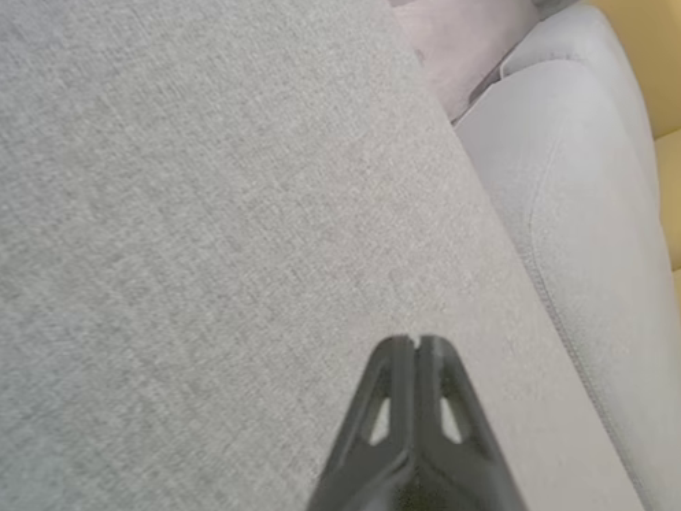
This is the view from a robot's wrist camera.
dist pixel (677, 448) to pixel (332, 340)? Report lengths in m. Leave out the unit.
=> 0.713
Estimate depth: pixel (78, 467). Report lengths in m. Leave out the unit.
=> 0.134
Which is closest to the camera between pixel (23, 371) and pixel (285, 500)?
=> pixel (23, 371)
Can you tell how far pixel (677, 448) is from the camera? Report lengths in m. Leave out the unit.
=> 0.756
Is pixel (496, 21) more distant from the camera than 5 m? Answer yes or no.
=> no
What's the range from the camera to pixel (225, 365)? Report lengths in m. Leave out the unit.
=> 0.173
